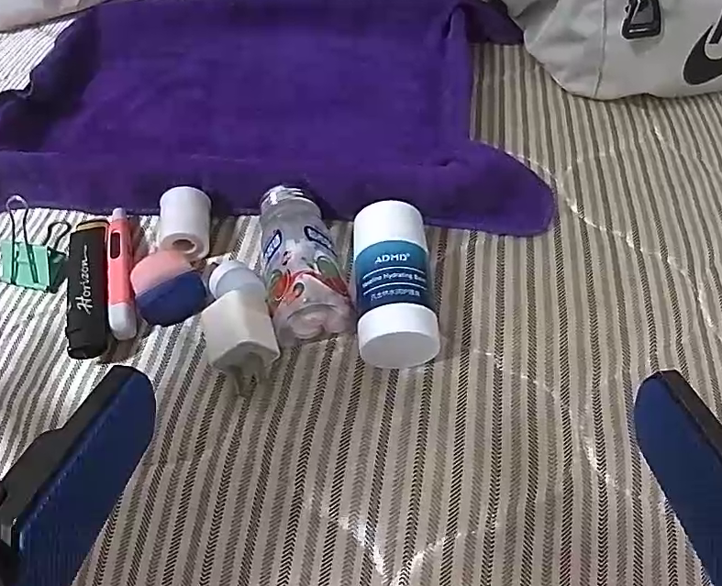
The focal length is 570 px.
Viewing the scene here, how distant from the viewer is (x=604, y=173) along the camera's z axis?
32.2 centimetres

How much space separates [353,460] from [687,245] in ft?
0.721

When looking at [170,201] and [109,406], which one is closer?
[109,406]

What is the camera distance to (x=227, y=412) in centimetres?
24.9

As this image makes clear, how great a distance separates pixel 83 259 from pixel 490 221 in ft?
0.725

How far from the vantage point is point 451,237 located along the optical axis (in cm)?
30.0

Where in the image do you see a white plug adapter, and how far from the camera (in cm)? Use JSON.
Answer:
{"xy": [238, 329], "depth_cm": 24.1}

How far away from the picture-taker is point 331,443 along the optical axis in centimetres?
23.8

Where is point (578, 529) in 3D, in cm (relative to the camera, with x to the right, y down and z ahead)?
(8.7, 10.1, 20.7)

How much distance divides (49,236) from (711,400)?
384mm

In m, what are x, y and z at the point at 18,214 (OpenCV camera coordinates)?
(-0.234, -0.045, 0.331)

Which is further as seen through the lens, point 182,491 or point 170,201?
point 170,201

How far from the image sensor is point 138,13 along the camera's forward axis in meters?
0.421

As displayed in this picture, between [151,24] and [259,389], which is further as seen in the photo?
[151,24]

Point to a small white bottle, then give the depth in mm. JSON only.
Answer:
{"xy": [238, 279], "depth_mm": 264}

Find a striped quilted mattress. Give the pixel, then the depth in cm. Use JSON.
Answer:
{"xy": [660, 247], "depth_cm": 28.6}

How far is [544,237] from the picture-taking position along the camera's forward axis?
0.296m

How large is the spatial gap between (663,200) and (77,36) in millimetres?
470

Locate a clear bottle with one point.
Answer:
(298,274)

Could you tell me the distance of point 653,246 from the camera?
0.944 ft

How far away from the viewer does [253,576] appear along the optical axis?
205 millimetres
